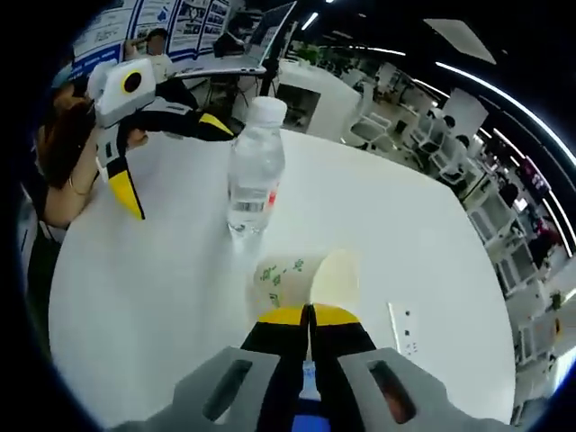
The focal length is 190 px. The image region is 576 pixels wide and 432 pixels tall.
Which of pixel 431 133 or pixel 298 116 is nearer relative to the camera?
pixel 298 116

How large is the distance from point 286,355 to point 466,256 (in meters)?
0.610

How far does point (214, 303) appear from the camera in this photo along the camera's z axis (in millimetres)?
188

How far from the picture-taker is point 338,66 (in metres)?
3.498

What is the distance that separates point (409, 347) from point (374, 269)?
0.147 metres

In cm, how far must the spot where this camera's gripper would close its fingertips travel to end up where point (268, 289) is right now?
6.3

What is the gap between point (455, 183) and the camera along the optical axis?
2653 millimetres

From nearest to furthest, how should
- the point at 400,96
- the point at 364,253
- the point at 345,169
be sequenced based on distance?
the point at 364,253, the point at 345,169, the point at 400,96

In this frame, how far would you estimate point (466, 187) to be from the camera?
2511 millimetres

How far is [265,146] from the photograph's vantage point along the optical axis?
158mm

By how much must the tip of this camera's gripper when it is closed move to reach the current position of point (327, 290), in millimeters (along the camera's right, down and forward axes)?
(5, -4, 6)

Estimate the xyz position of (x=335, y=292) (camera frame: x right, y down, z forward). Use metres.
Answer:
(0.024, 0.055, 0.139)

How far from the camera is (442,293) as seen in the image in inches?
11.74

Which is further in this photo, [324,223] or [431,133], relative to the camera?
[431,133]

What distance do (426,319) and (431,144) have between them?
3.380m

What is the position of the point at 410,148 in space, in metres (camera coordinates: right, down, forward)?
(1.946, -1.312, 2.939)

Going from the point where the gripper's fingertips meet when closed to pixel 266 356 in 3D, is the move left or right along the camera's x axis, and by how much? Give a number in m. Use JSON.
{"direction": "left", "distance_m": 0.025}

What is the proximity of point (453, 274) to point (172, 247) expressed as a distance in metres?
0.559

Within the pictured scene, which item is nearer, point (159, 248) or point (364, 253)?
point (159, 248)

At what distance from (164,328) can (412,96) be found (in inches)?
218.46

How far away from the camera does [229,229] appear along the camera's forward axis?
254 mm

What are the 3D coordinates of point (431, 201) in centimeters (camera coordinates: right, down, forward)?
(41.7, -6.4, 52.7)

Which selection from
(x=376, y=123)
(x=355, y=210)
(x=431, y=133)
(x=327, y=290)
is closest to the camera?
(x=327, y=290)

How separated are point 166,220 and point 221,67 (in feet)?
1.455

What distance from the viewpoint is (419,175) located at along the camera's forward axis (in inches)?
24.87

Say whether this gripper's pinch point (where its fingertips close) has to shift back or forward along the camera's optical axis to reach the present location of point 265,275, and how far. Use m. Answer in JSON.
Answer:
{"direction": "forward", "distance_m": 0.053}

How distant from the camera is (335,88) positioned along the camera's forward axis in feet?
5.010
